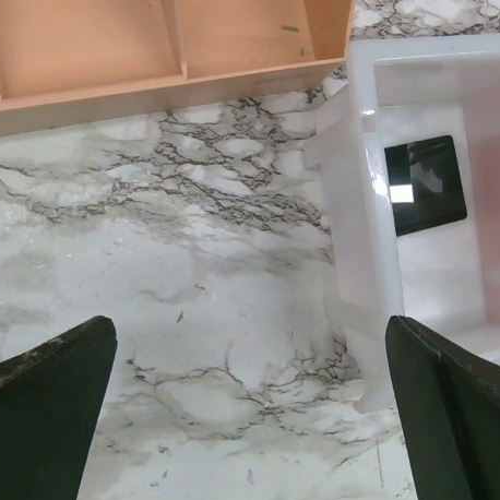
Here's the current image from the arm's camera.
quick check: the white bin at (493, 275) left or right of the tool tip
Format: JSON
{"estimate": "right"}

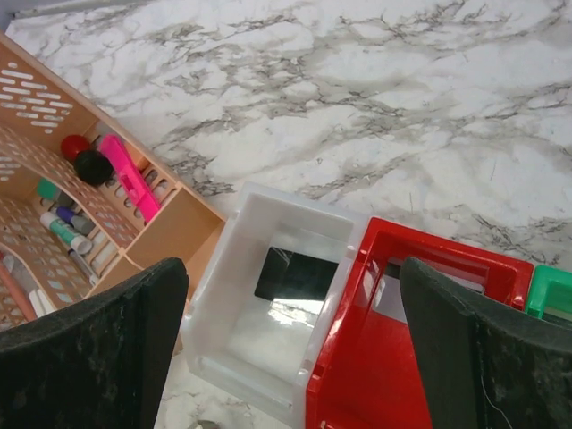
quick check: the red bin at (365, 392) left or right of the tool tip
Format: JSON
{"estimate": "right"}

